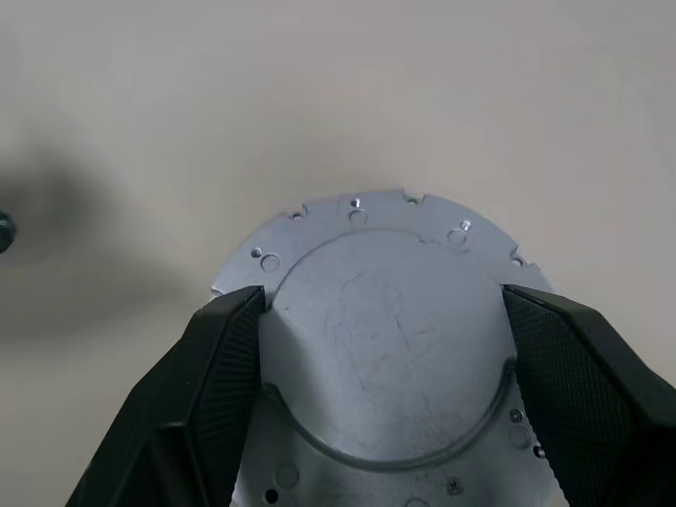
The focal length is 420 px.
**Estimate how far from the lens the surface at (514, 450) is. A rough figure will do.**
8 centimeters

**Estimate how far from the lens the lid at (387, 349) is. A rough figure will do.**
9 centimeters

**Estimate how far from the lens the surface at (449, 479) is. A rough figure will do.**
8 centimeters

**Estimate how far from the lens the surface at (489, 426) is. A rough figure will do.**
8 centimeters

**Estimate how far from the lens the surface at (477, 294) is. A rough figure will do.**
9 centimeters

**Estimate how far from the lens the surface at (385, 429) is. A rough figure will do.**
8 centimeters

